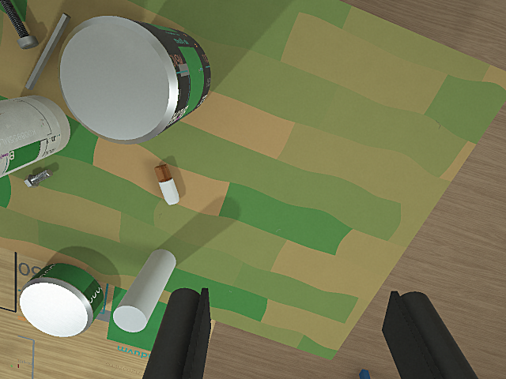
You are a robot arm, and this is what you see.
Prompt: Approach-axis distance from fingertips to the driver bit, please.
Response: The gripper's remaining advance to be level with the driver bit is 219 millimetres.

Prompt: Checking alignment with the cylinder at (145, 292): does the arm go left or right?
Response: For alignment with the cylinder at (145, 292), the direction of travel is left.

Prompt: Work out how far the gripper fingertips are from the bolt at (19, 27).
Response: The bolt at (19, 27) sits 323 millimetres from the gripper's fingertips.

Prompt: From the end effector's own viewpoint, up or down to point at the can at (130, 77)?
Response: To face the can at (130, 77) head-on, the arm should shift in its camera frame up.

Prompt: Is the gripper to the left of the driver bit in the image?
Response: no

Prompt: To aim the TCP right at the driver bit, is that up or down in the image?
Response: From the wrist cam's viewpoint, getting the tool on the driver bit means going up.

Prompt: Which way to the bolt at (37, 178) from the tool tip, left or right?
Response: Horizontally, the bolt at (37, 178) is offset from the gripper to the left.

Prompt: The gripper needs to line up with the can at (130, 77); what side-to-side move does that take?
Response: Seen from the wrist camera, the can at (130, 77) is offset from the fingertips by 90 millimetres left.

